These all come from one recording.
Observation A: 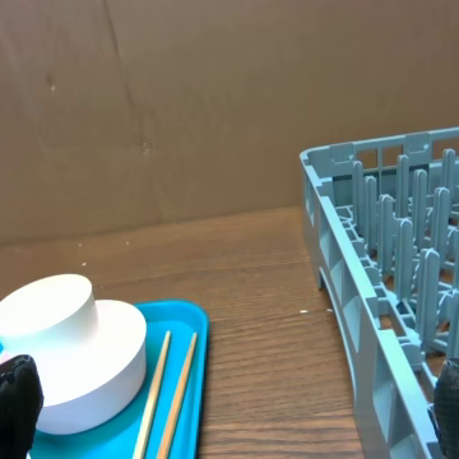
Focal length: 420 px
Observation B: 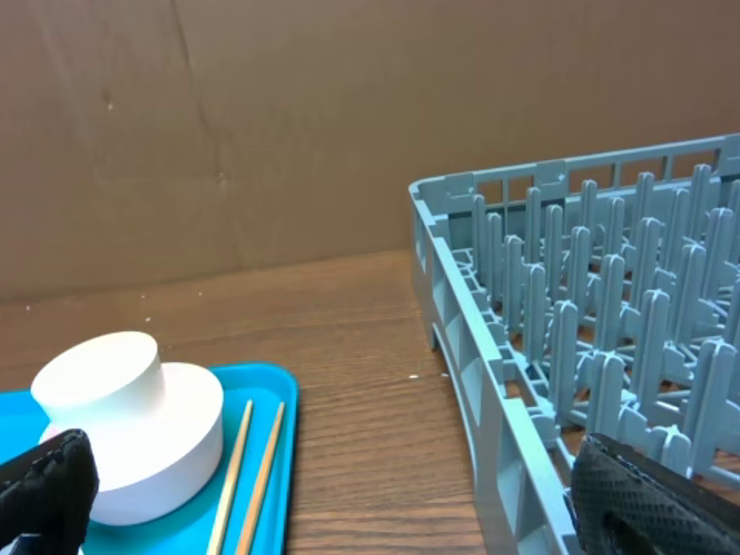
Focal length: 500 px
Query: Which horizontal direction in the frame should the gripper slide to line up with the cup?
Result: left
